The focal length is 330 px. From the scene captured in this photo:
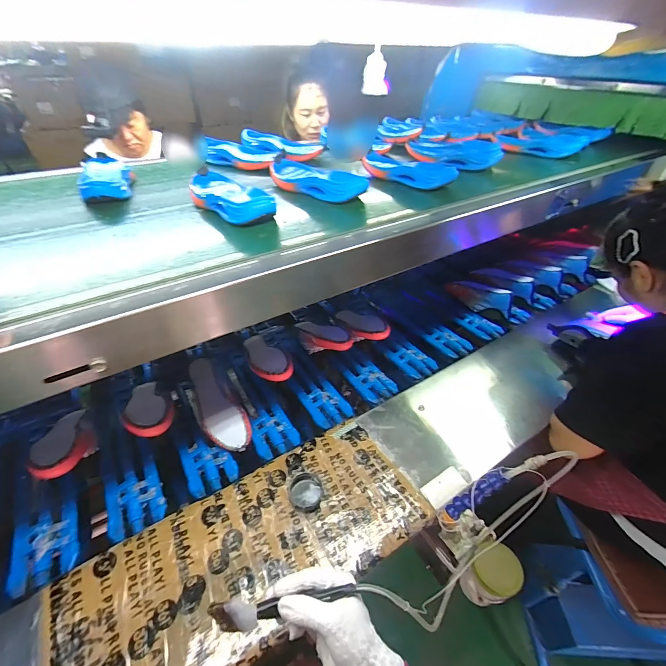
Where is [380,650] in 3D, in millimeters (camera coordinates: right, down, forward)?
(51, 342, 355)

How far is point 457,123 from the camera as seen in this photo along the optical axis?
119.7cm

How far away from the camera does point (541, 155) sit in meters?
1.003

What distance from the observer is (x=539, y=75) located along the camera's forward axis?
1207 mm

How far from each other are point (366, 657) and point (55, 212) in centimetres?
82.6

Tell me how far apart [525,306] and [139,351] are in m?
1.136

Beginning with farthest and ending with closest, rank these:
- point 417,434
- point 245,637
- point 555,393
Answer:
point 555,393 > point 417,434 > point 245,637

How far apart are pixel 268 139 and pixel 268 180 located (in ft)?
0.831

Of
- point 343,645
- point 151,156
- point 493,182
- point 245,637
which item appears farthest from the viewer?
point 151,156

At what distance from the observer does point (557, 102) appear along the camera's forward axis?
1.214m

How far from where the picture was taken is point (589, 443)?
0.644 m

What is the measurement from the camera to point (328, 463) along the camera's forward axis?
0.638 meters

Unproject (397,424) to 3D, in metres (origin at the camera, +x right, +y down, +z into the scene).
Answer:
(0.141, 0.198, 0.715)

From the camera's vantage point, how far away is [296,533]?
54.6cm

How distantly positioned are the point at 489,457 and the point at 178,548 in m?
1.009

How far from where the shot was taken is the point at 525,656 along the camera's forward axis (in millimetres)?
937

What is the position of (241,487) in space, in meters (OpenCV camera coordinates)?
(-0.165, 0.281, 0.599)

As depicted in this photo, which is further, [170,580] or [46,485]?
[46,485]

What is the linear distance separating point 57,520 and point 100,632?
242 mm

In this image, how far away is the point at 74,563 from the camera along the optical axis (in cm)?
54.5

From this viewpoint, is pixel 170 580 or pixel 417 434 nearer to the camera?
pixel 170 580

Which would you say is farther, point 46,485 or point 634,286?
point 634,286
